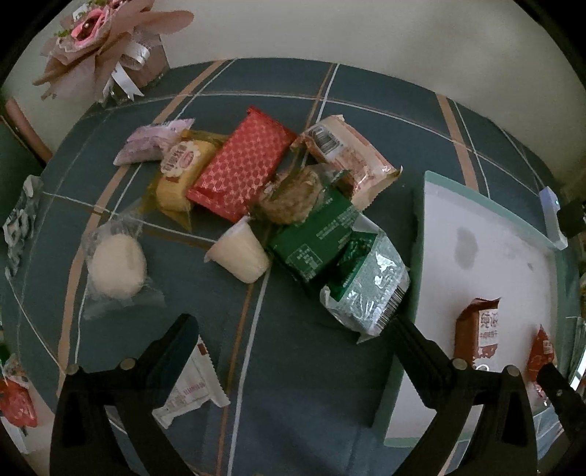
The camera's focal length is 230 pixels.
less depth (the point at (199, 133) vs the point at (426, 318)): The point at (426, 318).
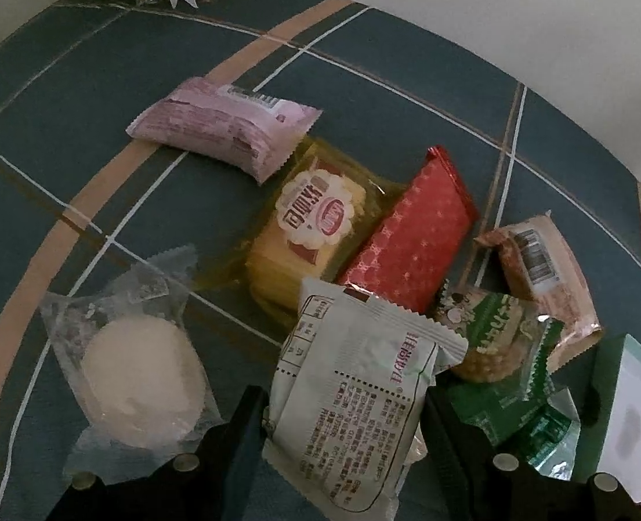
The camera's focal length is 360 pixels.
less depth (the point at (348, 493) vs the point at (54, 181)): The point at (348, 493).
